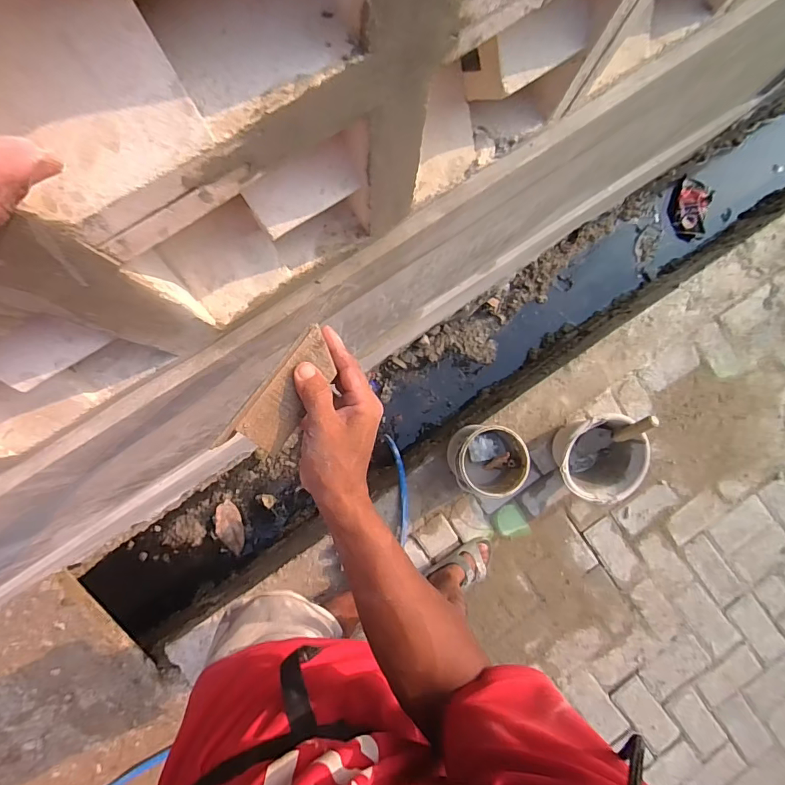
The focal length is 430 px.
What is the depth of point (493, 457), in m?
1.112
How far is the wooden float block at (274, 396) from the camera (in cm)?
35.4
